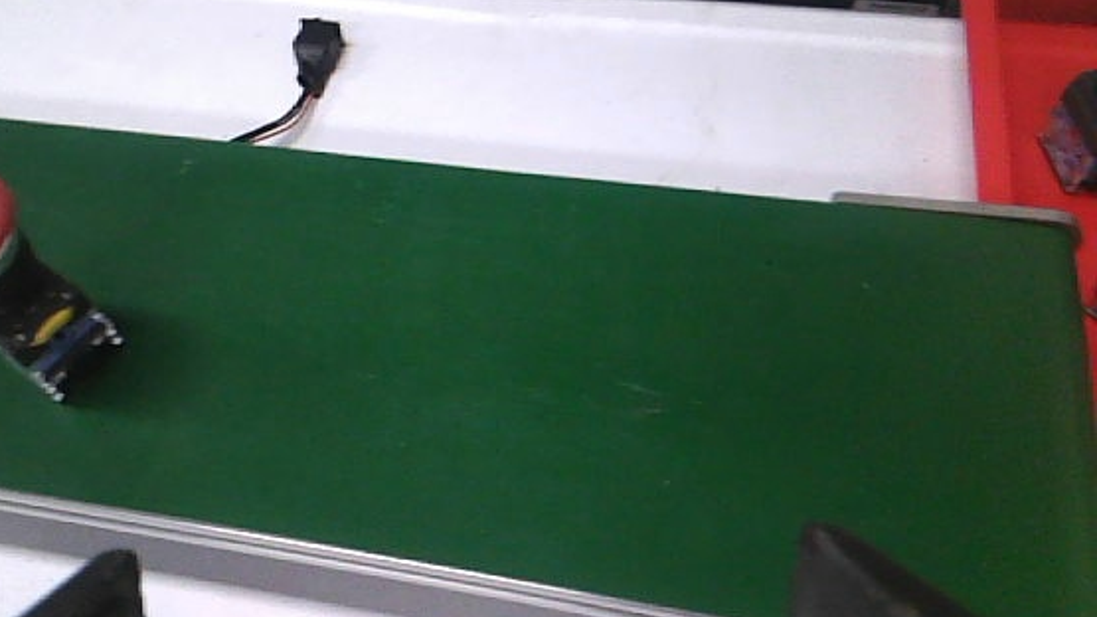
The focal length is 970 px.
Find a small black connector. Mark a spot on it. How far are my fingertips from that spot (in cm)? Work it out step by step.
Where the fingertips would meet: at (483, 614), depth: about 11.7 cm
Small black connector: at (317, 44), depth: about 47.2 cm
Forward = object depth - fingertip depth = 47.2 - 11.7 = 35.5 cm
Right of the fingertips: about -7.1 cm
Down from the fingertips: about -17.8 cm
Distance = sqrt(forward^2 + right^2 + down^2) = sqrt(35.5^2 + (-7.1)^2 + (-17.8)^2) = 40.3 cm
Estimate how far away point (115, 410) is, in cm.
31.7
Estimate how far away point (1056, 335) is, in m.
0.30
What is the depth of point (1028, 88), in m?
0.43
